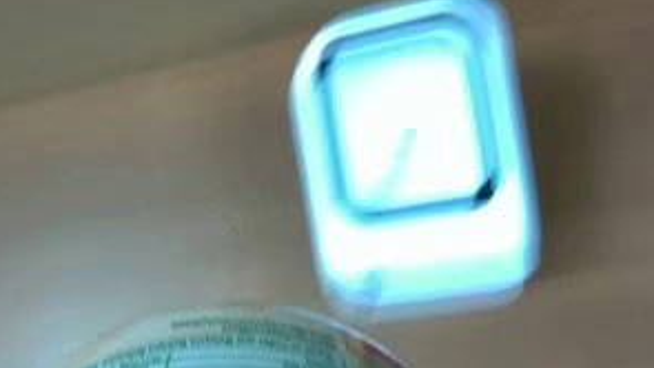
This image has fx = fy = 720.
Question: So how far away from us is the spot at pixel (493, 205) in this picture?
1: 31.7 cm
2: 11.6 cm
3: 19.2 cm
Answer: 1

Question: Is the spot at pixel (298, 300) out past 90 cm from the camera?
1: Yes
2: No
Answer: 2

Question: What is the Euclidean distance between the spot at pixel (612, 145) and the spot at pixel (548, 304)?
1: 8.7 cm
2: 13.1 cm
3: 5.8 cm
4: 3.9 cm
Answer: 1

Question: Between the spot at pixel (167, 244) and the spot at pixel (493, 205), how far is it?
1: 19.5 cm
2: 10.7 cm
Answer: 1

Question: is the camera less than 50 cm away from the spot at pixel (612, 145)
1: No
2: Yes
Answer: 2

Question: Which is farther away in this picture, the spot at pixel (167, 244) or the spot at pixel (324, 182)?
1: the spot at pixel (167, 244)
2: the spot at pixel (324, 182)
Answer: 1

Question: depth check: the spot at pixel (185, 12) vs the spot at pixel (548, 304), which is farther
1: the spot at pixel (185, 12)
2: the spot at pixel (548, 304)
Answer: 1

